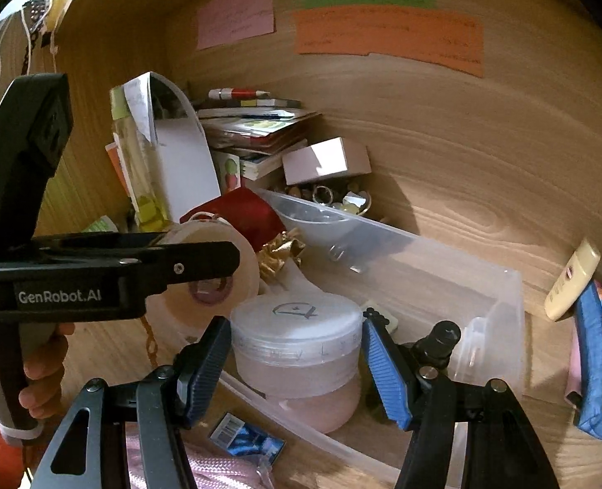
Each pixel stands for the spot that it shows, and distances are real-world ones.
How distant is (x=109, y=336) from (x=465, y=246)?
0.410 metres

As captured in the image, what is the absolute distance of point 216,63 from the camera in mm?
302

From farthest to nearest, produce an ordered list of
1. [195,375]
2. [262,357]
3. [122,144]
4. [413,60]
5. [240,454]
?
[122,144] → [413,60] → [240,454] → [262,357] → [195,375]

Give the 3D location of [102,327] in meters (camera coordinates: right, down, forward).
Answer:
(-0.212, 0.085, 0.202)

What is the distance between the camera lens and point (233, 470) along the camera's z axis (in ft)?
0.319

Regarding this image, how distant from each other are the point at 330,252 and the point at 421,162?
14.3cm

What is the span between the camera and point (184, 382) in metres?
0.065

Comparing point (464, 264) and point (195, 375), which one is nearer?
point (195, 375)

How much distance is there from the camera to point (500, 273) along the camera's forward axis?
15.0 centimetres

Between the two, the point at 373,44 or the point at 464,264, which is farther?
the point at 373,44

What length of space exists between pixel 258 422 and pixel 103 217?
0.366m

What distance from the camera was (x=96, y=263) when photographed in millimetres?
62

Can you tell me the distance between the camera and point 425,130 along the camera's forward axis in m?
0.228

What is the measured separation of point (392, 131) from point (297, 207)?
13.8 cm

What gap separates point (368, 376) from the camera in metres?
0.170

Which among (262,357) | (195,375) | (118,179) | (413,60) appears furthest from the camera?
(118,179)

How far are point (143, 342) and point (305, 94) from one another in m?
0.324

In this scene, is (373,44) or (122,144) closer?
(373,44)

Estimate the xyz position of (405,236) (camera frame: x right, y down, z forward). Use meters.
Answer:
(0.081, -0.007, 0.187)

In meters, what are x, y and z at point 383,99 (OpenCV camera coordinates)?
(0.089, -0.156, 0.234)

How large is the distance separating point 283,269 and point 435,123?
21.2cm

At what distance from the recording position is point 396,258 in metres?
0.206

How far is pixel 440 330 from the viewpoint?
3.77 inches
